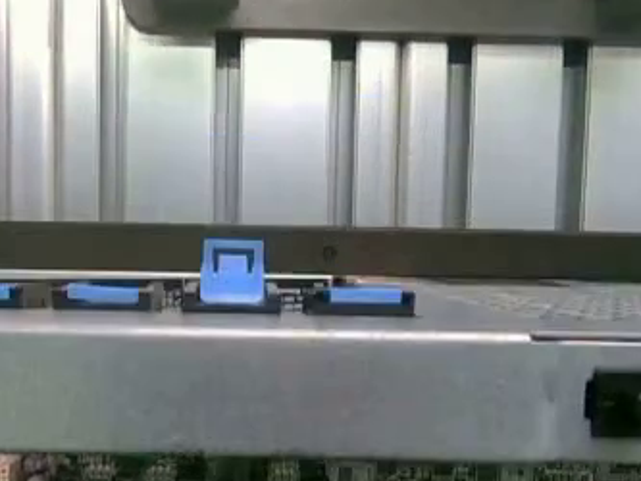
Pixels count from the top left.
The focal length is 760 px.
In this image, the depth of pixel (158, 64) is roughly 26.5 cm.
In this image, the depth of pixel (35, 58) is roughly 26.0 cm.
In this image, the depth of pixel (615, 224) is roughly 28.1 cm.
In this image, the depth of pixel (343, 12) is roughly 26.7 cm.
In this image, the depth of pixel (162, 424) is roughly 9.4 cm.
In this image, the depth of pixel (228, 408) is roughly 9.5 cm.
